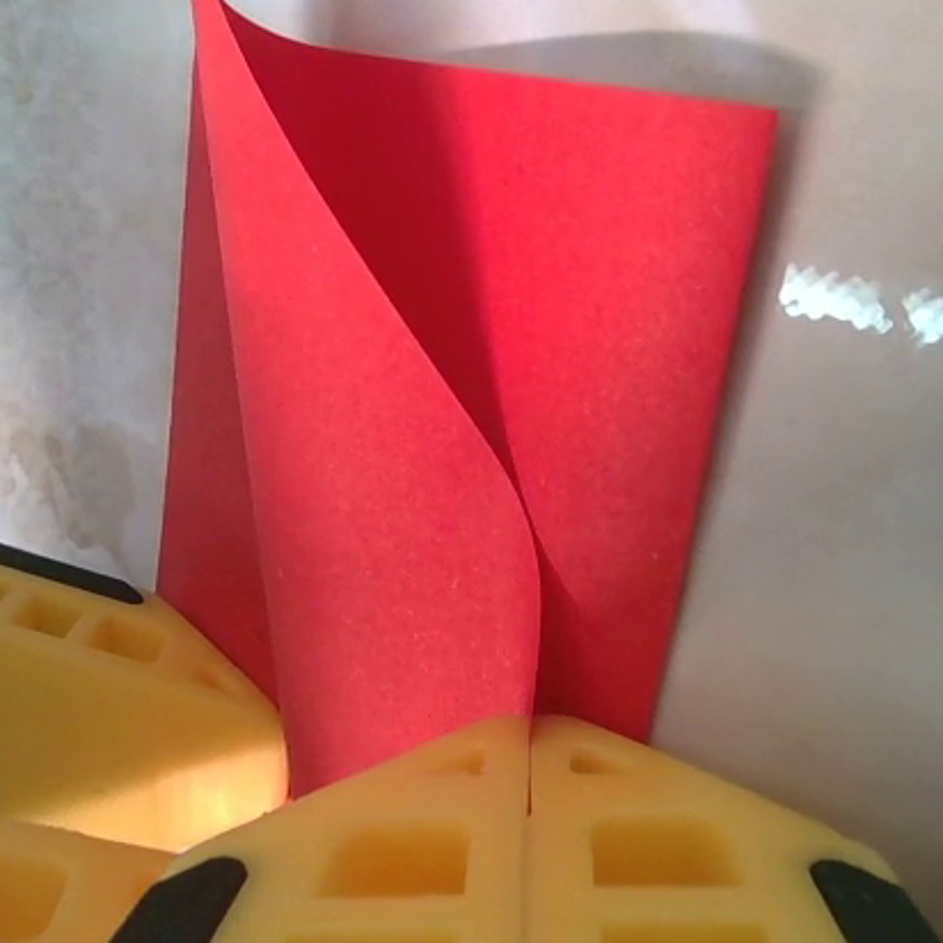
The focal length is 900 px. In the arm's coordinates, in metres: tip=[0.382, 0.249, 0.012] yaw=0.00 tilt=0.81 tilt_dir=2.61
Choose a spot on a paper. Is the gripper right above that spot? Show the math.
Paper: pixel (392, 458)
Where the gripper would land: (551, 753)
Offset right in the picture ≈ -0.018 m
Offset up in the picture ≈ 0.031 m
Picture right, in the arm's axes = (cos(yaw), sin(yaw)) = (cos(0.00), sin(0.00)) = (1.000, 0.000)
Picture up, in the arm's axes = (-sin(yaw), cos(yaw)) = (0.000, 1.000)
Move = offset right × picture right + offset up × picture up = -0.018 × (1.000, 0.000) + 0.031 × (0.000, 1.000) = (-0.018, 0.031) m
New position = tip + move = (0.382, 0.249) + (-0.018, 0.031) = (0.364, 0.280) m
Length of the move = √((-0.018)² + 0.031²) = 0.036 m
Lined up (within 0.02 m)? 0.036 ≥ 0.02, so no
